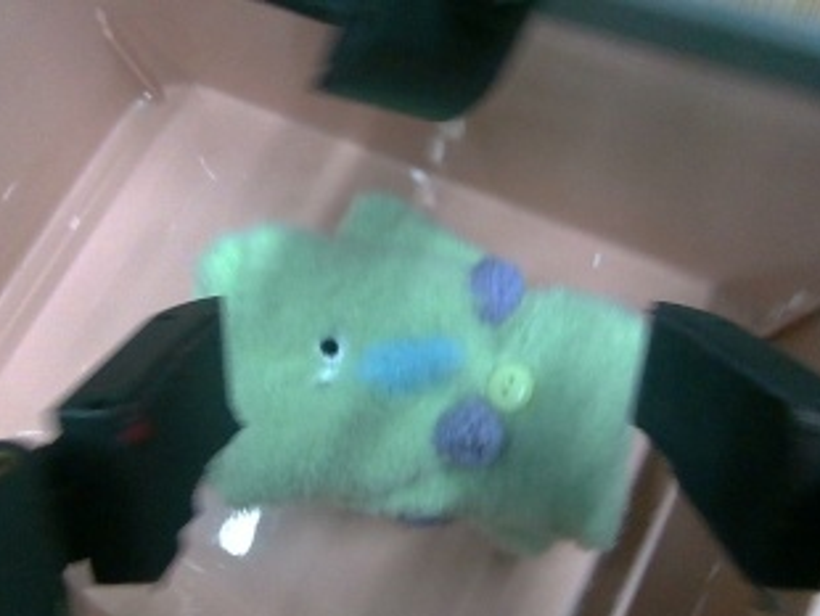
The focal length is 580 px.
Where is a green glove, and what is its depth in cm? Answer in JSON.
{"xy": [416, 384], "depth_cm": 13.3}
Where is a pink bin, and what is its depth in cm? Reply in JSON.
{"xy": [19, 249], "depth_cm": 21.7}
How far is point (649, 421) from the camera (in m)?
0.092
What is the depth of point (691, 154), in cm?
12.9
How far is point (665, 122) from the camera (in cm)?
12.6
